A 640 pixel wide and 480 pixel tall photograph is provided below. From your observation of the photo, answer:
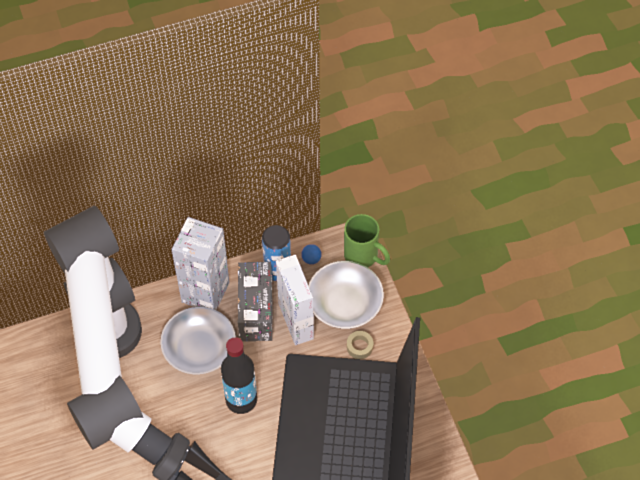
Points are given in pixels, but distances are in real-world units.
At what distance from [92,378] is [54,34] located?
1.849 m

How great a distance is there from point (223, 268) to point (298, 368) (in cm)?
23.7

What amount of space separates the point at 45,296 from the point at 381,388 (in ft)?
3.256

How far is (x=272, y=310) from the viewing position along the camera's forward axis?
2.832m

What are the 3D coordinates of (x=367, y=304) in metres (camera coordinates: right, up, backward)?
(0.092, -0.125, -2.831)

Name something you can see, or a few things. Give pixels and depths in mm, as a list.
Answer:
- box (295, 299): 2650 mm
- can (275, 246): 2749 mm

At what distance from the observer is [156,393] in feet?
9.009

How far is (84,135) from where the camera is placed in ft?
9.540

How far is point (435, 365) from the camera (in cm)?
356.7

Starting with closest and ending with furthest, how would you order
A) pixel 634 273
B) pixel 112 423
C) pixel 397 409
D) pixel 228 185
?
pixel 112 423
pixel 397 409
pixel 228 185
pixel 634 273

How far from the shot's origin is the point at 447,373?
355.6 centimetres

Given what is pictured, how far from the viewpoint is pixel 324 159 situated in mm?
3868

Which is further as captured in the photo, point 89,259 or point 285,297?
point 285,297

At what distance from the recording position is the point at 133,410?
2.445 meters

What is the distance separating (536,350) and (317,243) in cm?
90.4

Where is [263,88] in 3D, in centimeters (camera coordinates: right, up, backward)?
(-11.5, 30.8, -298.3)

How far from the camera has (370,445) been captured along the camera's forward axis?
2678 mm

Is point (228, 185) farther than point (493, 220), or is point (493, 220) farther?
point (493, 220)
